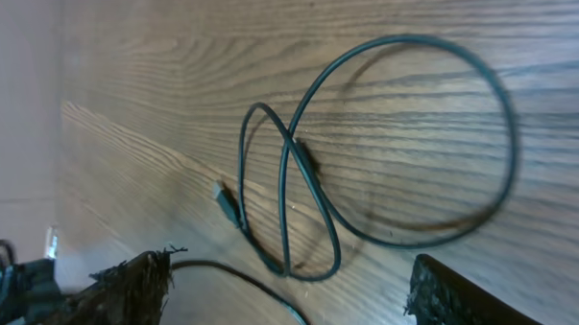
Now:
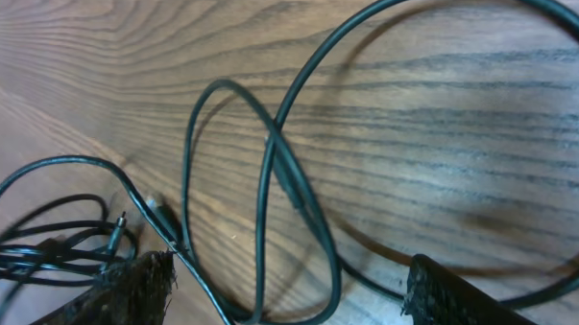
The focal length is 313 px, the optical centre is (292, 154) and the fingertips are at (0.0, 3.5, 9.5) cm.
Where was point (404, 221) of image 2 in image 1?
[392, 190]
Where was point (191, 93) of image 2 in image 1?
[241, 107]
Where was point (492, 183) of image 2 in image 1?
[445, 160]
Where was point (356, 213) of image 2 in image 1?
[360, 187]
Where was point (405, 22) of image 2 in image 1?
[388, 54]
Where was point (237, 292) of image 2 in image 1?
[279, 253]
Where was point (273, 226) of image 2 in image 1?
[303, 201]
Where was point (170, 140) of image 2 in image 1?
[226, 143]
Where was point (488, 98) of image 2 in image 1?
[441, 103]
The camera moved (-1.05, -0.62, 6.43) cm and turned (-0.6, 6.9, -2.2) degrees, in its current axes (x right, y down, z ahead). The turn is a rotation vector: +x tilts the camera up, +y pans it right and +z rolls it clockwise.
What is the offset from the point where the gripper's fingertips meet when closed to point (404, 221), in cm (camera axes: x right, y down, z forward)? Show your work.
In image 1: (392, 190)
Lens distortion: small
Corrected for the turn = (392, 190) rotated by (0.6, -6.9, 2.2) degrees = (350, 189)
Parallax in x = 350 − 404 = -54 px
Pixels from centre = 350 − 292 = 58 px
Depth = (focal length × move right − pixels from centre × move ahead) / parallax = (313 × (-1.05) − 58 × 6.43) / (-54) = (-328.65 − 372.94) / (-54) = -701.59 / (-54) = 13.0 cm
Right of the camera = (x − centre x) × depth / focal length = (404 − 292) × 13.0 / 313 = 4.7 cm
Down from the camera = (y − centre y) × depth / focal length = (221 − 154) × 13.0 / 313 = 2.8 cm
From the fingertips = (right, down, depth) − fingertips = (4.7, 2.8, 13.0) − (0.0, 3.5, 9.5) = (4.7, -0.7, 3.5) cm
Between the fingers? no
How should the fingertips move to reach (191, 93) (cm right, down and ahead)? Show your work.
In image 1: (241, 107)
Lens distortion: small, but the shift is too small to rely on once the turn is undone
Estimated depth ≈ 20.5 cm
Right of the camera = (x − centre x) × depth / focal length = (191 − 292) × 20.5 / 313 = -6.6 cm
Down from the camera = (y − centre y) × depth / focal length = (93 − 154) × 20.5 / 313 = -4.0 cm
From the fingertips = (right, down, depth) − fingertips = (-6.6, -4.0, 20.5) − (0.0, 3.5, 9.5) = (-6.6, -7.5, 11.0) cm
Between the fingers? no
